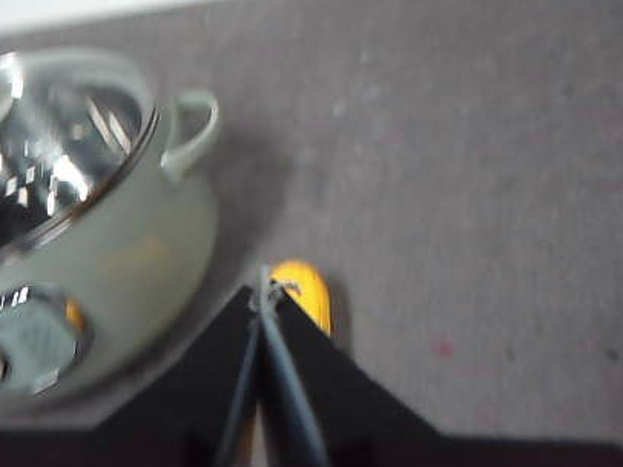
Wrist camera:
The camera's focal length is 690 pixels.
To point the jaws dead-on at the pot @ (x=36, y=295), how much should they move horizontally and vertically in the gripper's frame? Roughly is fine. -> It's 126 millimetres left and 128 millimetres down.
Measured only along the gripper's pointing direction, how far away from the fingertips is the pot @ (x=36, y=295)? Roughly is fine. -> The pot @ (x=36, y=295): 219 millimetres.
